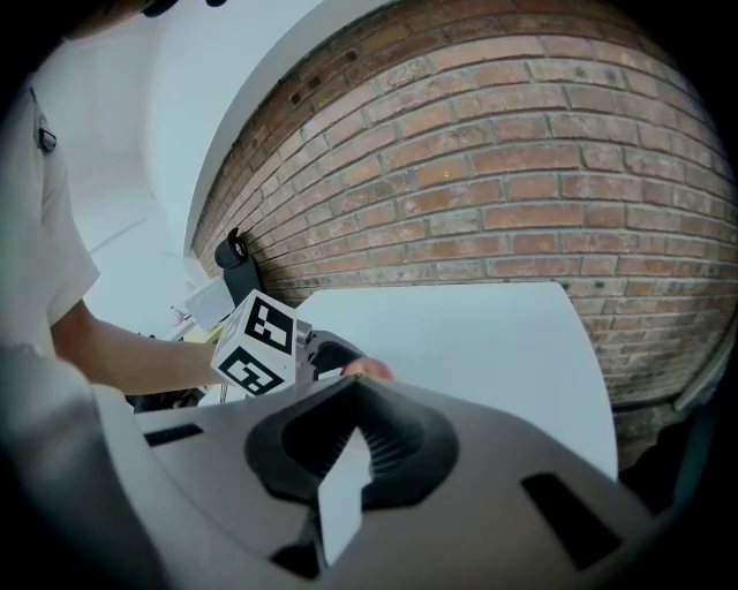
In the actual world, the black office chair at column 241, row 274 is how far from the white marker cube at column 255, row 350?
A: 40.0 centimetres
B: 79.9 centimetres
B: 79.9 centimetres
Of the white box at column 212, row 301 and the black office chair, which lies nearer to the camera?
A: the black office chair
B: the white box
A: the black office chair
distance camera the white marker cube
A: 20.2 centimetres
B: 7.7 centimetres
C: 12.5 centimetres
C: 12.5 centimetres
